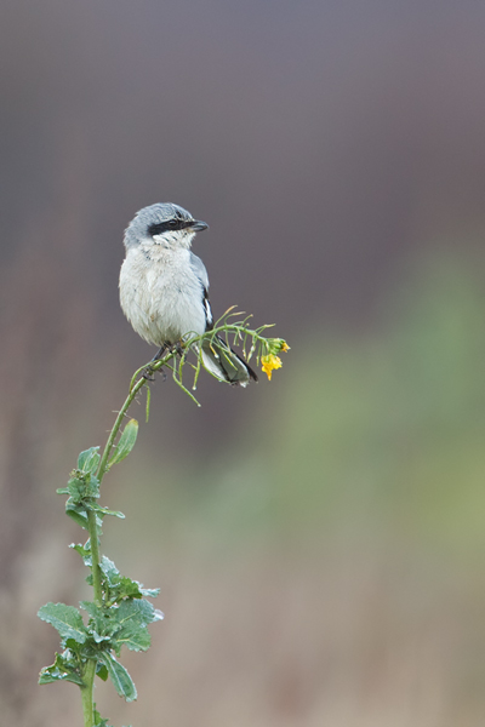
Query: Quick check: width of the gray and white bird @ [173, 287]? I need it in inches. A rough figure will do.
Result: I'd say 2 inches.
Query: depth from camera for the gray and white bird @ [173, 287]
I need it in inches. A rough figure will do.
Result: I'd say 26 inches.
